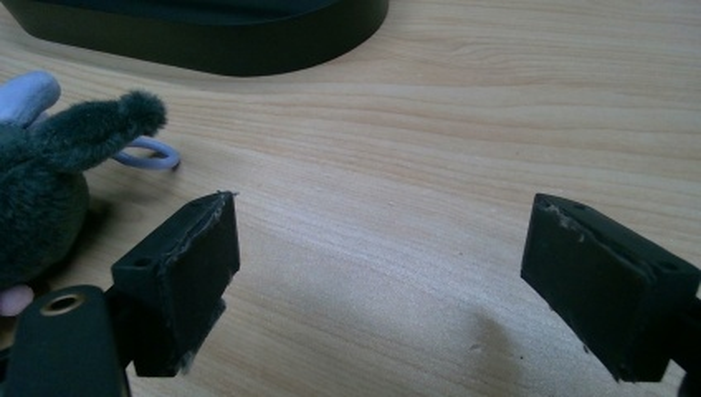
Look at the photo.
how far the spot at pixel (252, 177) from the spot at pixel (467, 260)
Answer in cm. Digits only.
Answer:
9.3
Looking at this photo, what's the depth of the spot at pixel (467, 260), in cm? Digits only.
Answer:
12.4
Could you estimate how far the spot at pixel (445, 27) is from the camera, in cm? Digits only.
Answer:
21.4
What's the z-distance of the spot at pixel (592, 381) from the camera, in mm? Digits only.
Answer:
99
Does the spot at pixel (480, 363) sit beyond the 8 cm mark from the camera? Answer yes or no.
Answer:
yes
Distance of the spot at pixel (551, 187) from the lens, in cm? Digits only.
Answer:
13.9
